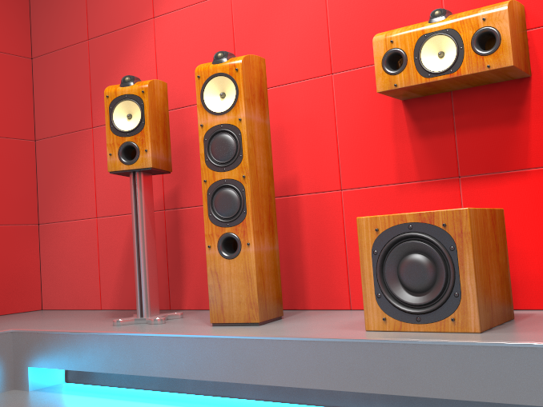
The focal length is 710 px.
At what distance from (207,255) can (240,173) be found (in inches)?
13.3

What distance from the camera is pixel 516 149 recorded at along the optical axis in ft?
8.60

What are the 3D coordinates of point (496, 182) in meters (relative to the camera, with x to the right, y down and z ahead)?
(0.82, -0.08, 2.66)

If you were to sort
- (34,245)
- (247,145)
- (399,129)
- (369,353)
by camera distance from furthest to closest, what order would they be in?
(34,245)
(399,129)
(247,145)
(369,353)

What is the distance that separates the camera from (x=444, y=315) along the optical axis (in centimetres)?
213

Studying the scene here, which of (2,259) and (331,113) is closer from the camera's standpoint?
(331,113)

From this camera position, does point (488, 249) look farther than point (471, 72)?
No

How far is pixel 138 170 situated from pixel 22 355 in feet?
3.01

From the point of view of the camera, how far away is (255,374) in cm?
228

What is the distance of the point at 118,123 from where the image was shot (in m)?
2.97

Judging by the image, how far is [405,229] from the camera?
86.5 inches

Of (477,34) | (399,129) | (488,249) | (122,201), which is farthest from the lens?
(122,201)

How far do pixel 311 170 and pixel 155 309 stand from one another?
0.90m

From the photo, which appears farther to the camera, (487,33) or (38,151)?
(38,151)

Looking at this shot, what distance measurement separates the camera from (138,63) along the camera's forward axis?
3.67 m

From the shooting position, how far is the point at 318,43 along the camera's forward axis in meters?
3.08

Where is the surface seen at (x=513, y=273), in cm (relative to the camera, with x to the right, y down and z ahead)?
(87, 25, 263)

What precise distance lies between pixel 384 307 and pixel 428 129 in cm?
88

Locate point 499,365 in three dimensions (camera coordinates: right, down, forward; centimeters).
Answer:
(58, 41, 187)

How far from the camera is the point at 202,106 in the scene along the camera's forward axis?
8.89ft

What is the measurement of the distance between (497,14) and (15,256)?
2.85m

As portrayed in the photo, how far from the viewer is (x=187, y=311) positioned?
341 cm

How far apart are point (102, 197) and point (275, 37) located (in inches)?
52.6
